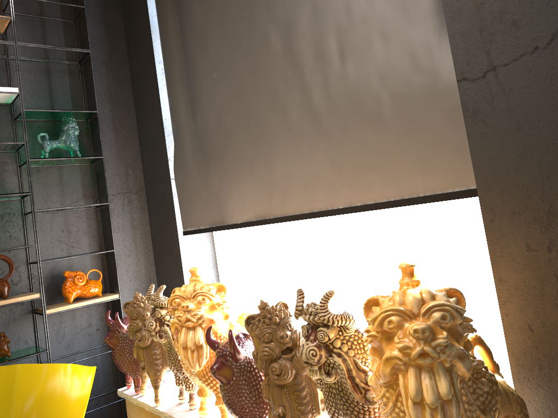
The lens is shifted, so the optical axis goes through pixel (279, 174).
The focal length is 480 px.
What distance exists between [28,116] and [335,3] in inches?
93.1

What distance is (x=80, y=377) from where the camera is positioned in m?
2.16

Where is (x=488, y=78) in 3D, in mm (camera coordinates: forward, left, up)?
(1399, -608, 279)

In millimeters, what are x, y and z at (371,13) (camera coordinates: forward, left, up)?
(1978, -379, 658)

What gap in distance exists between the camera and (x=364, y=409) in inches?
53.3

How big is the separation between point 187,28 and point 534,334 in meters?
2.55

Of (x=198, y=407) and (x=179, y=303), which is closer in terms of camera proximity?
(x=179, y=303)

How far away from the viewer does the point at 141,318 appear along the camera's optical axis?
7.74 ft

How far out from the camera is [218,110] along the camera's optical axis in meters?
2.85

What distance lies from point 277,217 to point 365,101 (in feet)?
2.71

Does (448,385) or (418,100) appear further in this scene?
(418,100)

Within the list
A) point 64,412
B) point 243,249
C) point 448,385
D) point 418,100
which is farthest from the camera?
point 243,249

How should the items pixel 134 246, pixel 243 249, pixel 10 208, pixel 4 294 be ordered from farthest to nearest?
pixel 243 249 > pixel 134 246 > pixel 10 208 > pixel 4 294

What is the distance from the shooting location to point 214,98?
9.40ft

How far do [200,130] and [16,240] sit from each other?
150 cm

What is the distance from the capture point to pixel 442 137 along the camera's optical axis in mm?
1759

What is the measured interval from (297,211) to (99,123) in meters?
1.94

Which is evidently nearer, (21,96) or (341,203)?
(341,203)

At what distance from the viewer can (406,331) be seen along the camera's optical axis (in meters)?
1.09

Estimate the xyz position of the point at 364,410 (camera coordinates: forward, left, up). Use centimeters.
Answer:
(135, -24, -66)

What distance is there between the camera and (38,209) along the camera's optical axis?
3143 mm

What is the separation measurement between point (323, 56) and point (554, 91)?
3.65 ft

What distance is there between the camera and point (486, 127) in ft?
4.63
